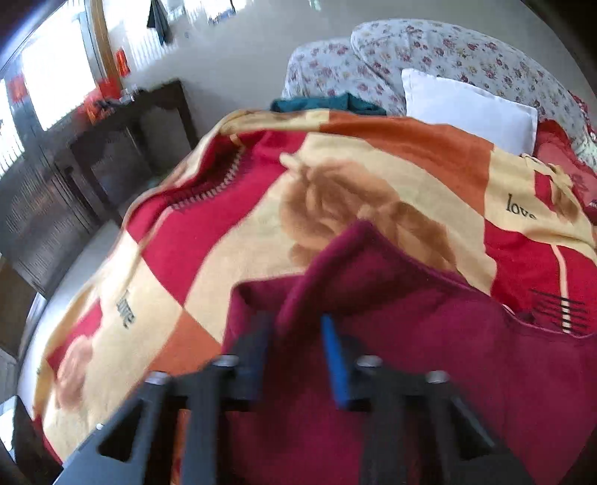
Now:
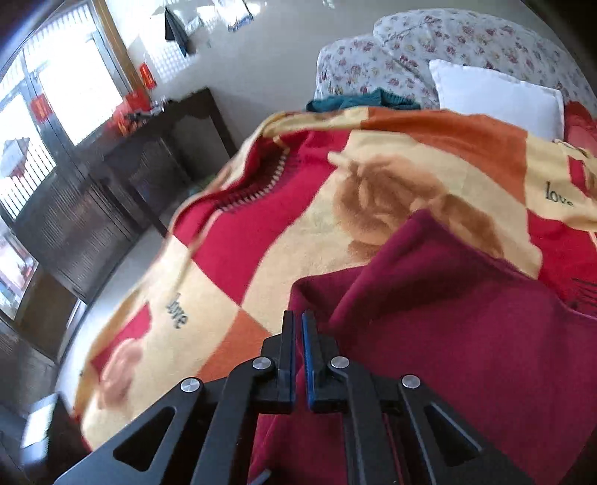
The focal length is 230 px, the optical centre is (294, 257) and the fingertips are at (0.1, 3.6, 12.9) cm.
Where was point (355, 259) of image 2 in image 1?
[295, 264]
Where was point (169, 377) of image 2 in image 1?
[117, 376]
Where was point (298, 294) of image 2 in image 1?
[238, 297]
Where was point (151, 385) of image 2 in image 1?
[102, 384]
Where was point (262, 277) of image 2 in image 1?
[204, 279]
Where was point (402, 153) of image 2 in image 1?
[357, 158]
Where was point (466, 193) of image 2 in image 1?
[419, 202]
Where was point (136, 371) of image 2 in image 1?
[87, 369]
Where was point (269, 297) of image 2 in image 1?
[211, 300]
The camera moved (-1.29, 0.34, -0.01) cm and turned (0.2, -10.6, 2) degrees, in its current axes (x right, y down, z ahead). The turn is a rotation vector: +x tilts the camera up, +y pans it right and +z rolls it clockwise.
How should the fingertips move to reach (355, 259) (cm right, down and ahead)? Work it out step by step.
Match in image 1: (295, 264)
Lens distortion: too large to triangulate
Estimated depth ~ 16.8 cm
Right of the camera ~ 4.6 cm
Down from the camera ~ 0.1 cm
From the fingertips = (right, down, depth) - fingertips = (4.6, 0.1, 16.8) - (0.1, 3.6, 12.9) = (4.5, -3.5, 3.9) cm
Would the fingertips close on that exact spot? no
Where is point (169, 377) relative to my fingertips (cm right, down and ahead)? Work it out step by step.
Match in image 1: (117, 376)
Lens distortion: too large to triangulate
Estimated depth ~ 18.1 cm
Right of the camera ~ -12.4 cm
Down from the camera ~ 11.9 cm
From the fingertips = (right, down, depth) - fingertips = (-12.4, 11.9, 18.1) - (0.1, 3.6, 12.9) = (-12.5, 8.3, 5.2) cm
Would the fingertips close on that exact spot? no
